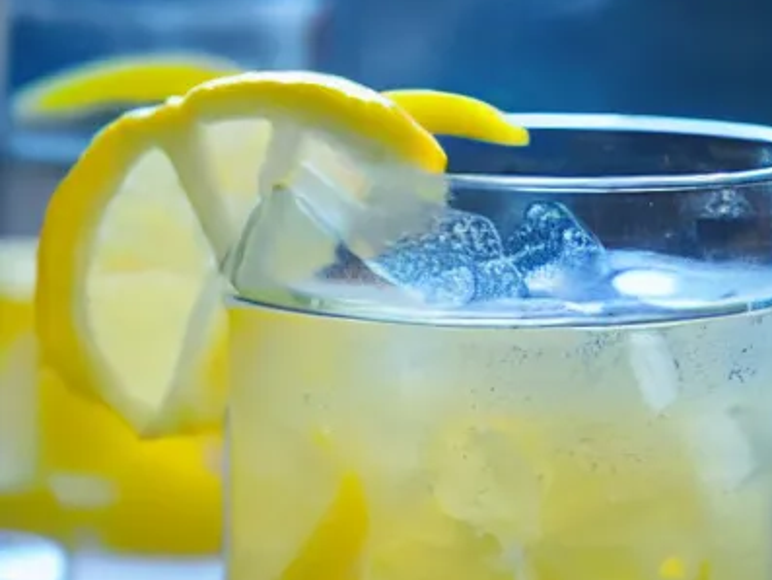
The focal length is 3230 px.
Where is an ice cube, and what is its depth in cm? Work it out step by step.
Pixel: (454, 263)
Edges: (370, 259), (514, 265)
Size in pixels = √((514 − 370)² + (265 − 259)²) = 144 px
True size ≈ 1.9 cm
Distance from the camera = focal length × true size / size in pixels = 3230 × 1.9 / 144 = 42.6 cm
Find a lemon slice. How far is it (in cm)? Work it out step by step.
Pixel: (201, 209)
Edges: (45, 353), (446, 96)
Size in pixels = √((446 − 45)² + (353 − 96)²) = 476 px
True size ≈ 6.8 cm
Distance from the camera = focal length × true size / size in pixels = 3230 × 6.8 / 476 = 46.1 cm
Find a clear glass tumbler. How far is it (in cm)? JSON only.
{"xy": [526, 483], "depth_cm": 43.4}
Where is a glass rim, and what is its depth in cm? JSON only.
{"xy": [654, 178], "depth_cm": 43.6}
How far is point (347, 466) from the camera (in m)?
0.44
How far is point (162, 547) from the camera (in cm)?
55.2
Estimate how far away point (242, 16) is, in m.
0.59
